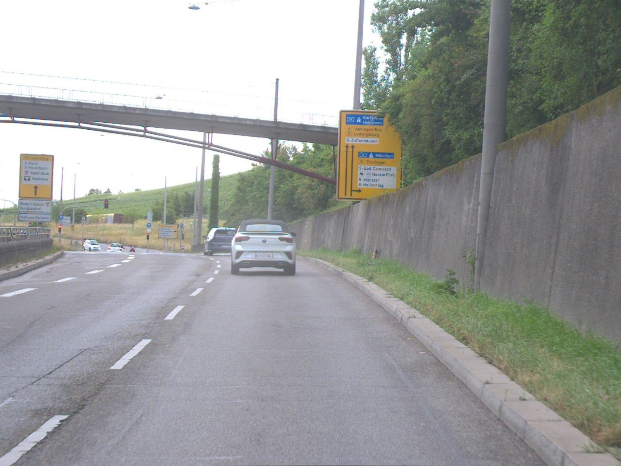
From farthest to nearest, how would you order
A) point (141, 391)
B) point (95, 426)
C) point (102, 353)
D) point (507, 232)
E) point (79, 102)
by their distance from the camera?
1. point (79, 102)
2. point (507, 232)
3. point (102, 353)
4. point (141, 391)
5. point (95, 426)

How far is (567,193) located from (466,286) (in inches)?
268

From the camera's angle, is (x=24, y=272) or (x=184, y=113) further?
(x=184, y=113)

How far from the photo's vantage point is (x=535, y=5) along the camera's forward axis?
82.5 ft

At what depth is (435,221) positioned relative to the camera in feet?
101

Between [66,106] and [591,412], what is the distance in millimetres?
61389

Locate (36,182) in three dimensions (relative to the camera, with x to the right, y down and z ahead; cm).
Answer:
(-1238, -227, 6013)

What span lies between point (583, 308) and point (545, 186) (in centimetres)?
379

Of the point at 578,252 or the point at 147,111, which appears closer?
the point at 578,252

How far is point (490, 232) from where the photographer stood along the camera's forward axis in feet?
71.1

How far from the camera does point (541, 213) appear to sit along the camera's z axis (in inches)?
703

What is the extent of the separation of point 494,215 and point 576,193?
5876mm

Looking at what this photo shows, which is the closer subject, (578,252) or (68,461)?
(68,461)

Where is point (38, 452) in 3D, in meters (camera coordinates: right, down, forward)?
(-1.75, 1.40, 8.56)

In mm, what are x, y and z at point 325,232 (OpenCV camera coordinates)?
(795, -28, 68315)

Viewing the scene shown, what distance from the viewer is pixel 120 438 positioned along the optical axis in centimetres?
914

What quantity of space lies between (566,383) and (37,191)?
52.0 m

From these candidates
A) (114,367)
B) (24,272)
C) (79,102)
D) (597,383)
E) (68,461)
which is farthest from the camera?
(79,102)

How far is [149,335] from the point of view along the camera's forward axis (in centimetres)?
1665

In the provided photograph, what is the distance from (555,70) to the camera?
2468cm

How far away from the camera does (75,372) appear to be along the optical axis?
12.9 metres

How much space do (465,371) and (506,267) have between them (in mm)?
7627

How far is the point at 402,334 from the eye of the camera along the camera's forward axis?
56.3 ft
